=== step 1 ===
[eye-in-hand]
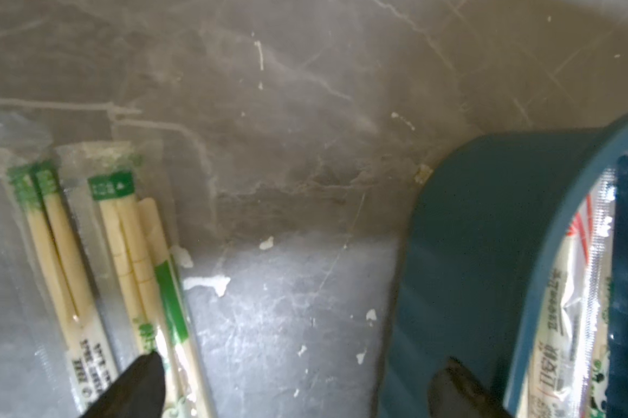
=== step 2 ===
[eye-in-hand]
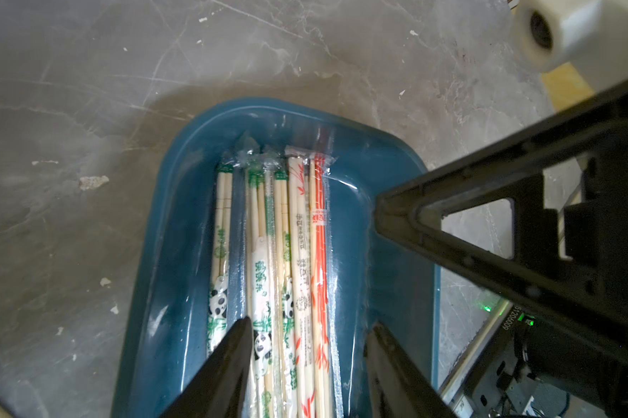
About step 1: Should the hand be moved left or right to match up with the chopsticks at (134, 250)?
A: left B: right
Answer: A
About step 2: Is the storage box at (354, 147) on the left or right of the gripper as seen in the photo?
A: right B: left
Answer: A
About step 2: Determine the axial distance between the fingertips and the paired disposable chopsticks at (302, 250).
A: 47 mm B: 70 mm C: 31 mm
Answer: B
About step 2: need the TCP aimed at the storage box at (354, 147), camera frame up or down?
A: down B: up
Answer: B
